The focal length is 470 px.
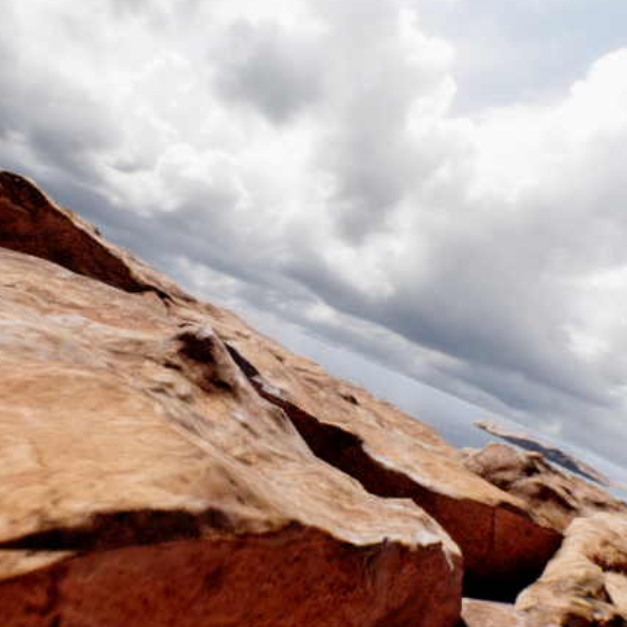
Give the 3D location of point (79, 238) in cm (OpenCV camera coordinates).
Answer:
(-2461, -778, 4636)

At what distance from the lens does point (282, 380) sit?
34.9 meters

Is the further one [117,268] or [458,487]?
[117,268]

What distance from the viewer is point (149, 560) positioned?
20.5 feet

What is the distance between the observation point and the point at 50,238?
44.5 meters

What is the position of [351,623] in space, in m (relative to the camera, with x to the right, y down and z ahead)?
(0.83, 7.33, 11.36)

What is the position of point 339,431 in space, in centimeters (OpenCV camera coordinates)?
(157, 785, 3151)

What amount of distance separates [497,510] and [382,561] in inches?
900

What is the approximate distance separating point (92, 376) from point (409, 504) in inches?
643

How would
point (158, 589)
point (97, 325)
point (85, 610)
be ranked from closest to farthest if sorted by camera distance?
point (85, 610), point (158, 589), point (97, 325)

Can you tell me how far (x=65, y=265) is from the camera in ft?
147

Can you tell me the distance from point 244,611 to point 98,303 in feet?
87.7

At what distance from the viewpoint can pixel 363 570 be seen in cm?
1109

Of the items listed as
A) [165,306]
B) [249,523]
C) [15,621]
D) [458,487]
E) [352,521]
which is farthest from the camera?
[165,306]

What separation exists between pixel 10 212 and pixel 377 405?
51.8m

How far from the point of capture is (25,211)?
4415cm

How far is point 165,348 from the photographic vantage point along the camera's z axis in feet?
78.7

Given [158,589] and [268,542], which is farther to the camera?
[268,542]

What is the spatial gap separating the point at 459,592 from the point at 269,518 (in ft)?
51.4

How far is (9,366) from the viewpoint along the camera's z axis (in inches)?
402

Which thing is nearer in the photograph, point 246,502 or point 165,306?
point 246,502

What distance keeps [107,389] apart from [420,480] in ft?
79.1

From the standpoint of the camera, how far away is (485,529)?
31.5 meters
